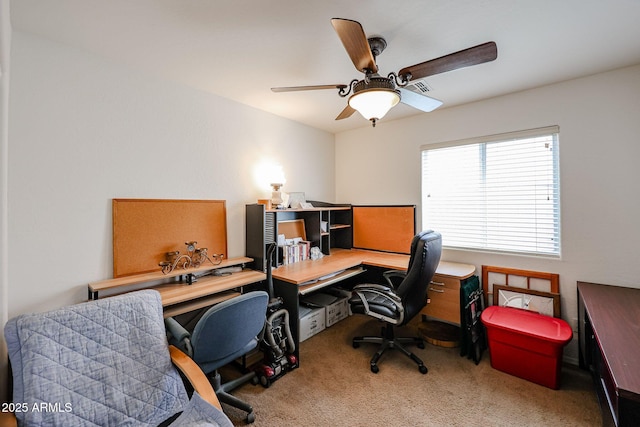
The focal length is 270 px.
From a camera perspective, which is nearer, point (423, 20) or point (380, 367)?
point (423, 20)

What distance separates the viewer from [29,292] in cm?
162

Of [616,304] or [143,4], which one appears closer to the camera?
[143,4]

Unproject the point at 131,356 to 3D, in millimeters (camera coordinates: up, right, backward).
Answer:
(-744, -981, -1384)

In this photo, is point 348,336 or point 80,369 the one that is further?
point 348,336

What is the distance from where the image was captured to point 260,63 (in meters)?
1.96

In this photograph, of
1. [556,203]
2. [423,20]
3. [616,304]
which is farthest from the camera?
[556,203]

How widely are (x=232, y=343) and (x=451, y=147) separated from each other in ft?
9.39

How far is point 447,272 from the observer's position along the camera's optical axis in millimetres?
2545

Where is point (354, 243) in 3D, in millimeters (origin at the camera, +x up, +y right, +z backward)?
(-423, 487, -3752)

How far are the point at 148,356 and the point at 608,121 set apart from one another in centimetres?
364

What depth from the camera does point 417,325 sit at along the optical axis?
3.04 m

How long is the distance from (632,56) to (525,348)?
2294mm

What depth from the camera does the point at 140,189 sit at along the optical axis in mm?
2082

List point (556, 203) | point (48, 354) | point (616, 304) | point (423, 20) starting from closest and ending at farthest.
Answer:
point (48, 354) < point (423, 20) < point (616, 304) < point (556, 203)

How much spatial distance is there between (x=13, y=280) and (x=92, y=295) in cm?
39

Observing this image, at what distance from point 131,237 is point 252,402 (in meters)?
1.51

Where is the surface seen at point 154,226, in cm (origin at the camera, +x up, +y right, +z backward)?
(-10, -133, -213)

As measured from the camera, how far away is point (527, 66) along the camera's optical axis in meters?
2.05

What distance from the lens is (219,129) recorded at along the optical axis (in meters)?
2.57

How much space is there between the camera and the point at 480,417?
1760 millimetres

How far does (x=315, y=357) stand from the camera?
96.4 inches

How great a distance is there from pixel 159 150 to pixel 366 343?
8.53 ft
